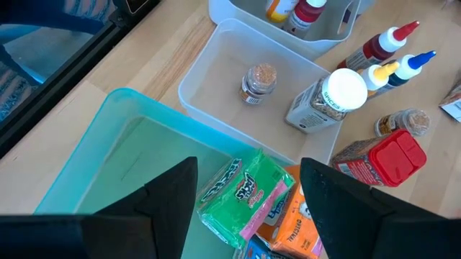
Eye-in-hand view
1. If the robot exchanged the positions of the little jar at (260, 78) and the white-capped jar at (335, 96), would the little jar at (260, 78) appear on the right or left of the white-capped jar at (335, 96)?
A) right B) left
A
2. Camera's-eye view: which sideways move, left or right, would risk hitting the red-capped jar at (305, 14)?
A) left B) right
B
